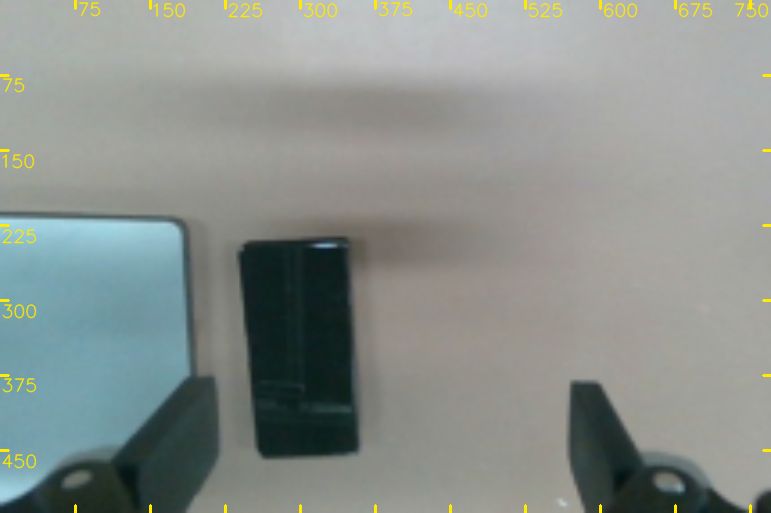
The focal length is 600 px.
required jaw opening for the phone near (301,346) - 7 centimeters.
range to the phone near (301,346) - 41 centimeters.
